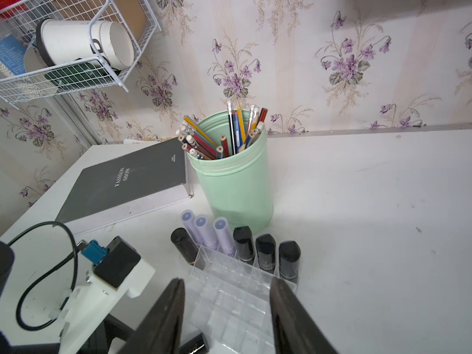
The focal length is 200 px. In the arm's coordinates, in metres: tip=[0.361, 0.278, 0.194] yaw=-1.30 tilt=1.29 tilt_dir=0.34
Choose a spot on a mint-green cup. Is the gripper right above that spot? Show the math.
Mint-green cup: pixel (234, 177)
Spot straight below the gripper: (264, 352)
Offset right in the image ≈ -0.004 m
Offset up in the image ≈ 0.132 m
Image right, in the arm's axes = (cos(yaw), sin(yaw)) = (cos(-1.30), sin(-1.30)) = (0.267, -0.964)
Image up, in the arm's axes = (-sin(yaw), cos(yaw)) = (0.964, 0.267)
Move = offset right × image right + offset up × image up = -0.004 × (0.267, -0.964) + 0.132 × (0.964, 0.267) = (0.126, 0.039) m
New position = tip + move = (0.361, 0.278) + (0.126, 0.039) = (0.487, 0.317) m
Length of the move = √(0.126² + 0.039²) = 0.132 m
Lined up (within 0.02 m)? 0.132 ≥ 0.02, so no
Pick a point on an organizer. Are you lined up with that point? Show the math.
Organizer: pixel (89, 73)
Spot straight below the gripper: (264, 352)
Offset right in the image ≈ -0.214 m
Offset up in the image ≈ 0.299 m
Image right, in the arm's axes = (cos(yaw), sin(yaw)) = (cos(-1.30), sin(-1.30)) = (0.267, -0.964)
Image up, in the arm's axes = (-sin(yaw), cos(yaw)) = (0.964, 0.267)
Move = offset right × image right + offset up × image up = -0.214 × (0.267, -0.964) + 0.299 × (0.964, 0.267) = (0.231, 0.286) m
New position = tip + move = (0.361, 0.278) + (0.231, 0.286) = (0.592, 0.564) m
Length of the move = √(0.231² + 0.286²) = 0.368 m
Lined up (within 0.02 m)? 0.368 ≥ 0.02, so no
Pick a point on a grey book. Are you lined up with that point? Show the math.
Grey book: pixel (136, 183)
Spot straight below the gripper: (264, 352)
Offset right in the image ≈ -0.221 m
Offset up in the image ≈ 0.249 m
Image right, in the arm's axes = (cos(yaw), sin(yaw)) = (cos(-1.30), sin(-1.30)) = (0.267, -0.964)
Image up, in the arm's axes = (-sin(yaw), cos(yaw)) = (0.964, 0.267)
Move = offset right × image right + offset up × image up = -0.221 × (0.267, -0.964) + 0.249 × (0.964, 0.267) = (0.181, 0.280) m
New position = tip + move = (0.361, 0.278) + (0.181, 0.280) = (0.542, 0.558) m
Length of the move = √(0.181² + 0.280²) = 0.333 m
Lined up (within 0.02 m)? 0.333 ≥ 0.02, so no
